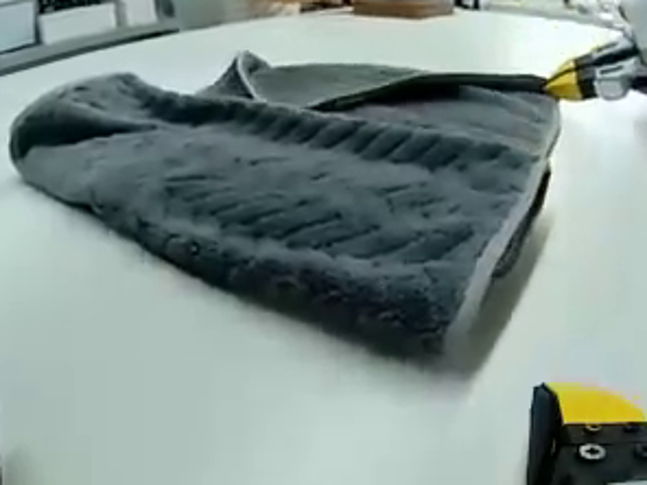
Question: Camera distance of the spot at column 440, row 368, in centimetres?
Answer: 15.1 centimetres, roughly.

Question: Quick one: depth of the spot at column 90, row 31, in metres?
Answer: It's about 2.051 metres away.

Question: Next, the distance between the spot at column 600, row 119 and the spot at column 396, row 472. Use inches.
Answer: That's roughly 16.7 inches.

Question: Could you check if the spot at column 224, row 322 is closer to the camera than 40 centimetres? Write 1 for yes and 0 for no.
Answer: 1

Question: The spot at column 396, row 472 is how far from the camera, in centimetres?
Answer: The camera is 11.7 centimetres from the spot at column 396, row 472.

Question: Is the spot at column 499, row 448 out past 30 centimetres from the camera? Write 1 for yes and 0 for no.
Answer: 0

